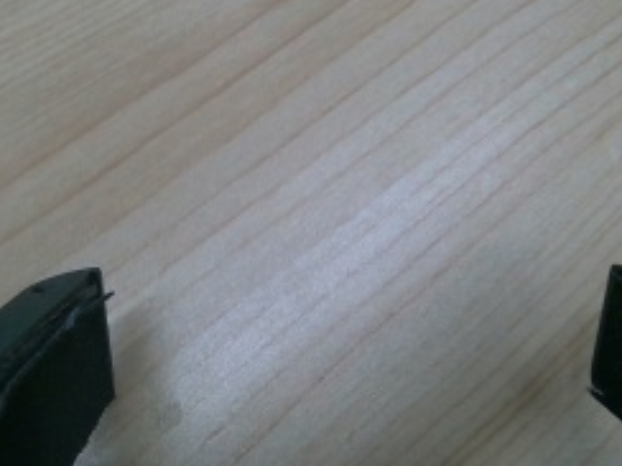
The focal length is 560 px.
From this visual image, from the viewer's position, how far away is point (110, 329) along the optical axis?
4.23 inches

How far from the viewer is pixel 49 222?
11.5 cm

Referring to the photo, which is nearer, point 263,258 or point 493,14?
point 263,258

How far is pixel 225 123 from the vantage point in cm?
12.6

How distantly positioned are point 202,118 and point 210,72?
1.2 cm

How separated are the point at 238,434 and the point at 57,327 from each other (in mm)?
44

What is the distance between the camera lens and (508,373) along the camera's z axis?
0.109 meters

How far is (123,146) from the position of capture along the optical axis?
0.122 metres

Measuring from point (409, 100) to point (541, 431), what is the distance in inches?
3.00

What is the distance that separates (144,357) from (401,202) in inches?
2.46

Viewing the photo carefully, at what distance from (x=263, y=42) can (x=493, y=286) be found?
0.077 metres

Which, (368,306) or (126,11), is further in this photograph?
(126,11)

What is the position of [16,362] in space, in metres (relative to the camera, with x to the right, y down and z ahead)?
(-0.035, 0.015, 0.063)

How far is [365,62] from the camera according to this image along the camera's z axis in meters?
0.134

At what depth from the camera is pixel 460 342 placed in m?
0.111

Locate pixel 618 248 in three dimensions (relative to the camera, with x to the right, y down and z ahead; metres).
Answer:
(0.065, 0.003, 0.120)

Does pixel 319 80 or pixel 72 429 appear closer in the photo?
pixel 72 429

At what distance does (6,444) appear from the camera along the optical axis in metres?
0.060

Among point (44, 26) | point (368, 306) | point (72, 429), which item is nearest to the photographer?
point (72, 429)

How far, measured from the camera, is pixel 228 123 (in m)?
0.126

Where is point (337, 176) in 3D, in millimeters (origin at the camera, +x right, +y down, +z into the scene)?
(6, -12, 122)

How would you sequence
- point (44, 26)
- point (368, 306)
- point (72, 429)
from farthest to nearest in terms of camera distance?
1. point (44, 26)
2. point (368, 306)
3. point (72, 429)

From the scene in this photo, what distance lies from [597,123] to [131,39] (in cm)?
11.1
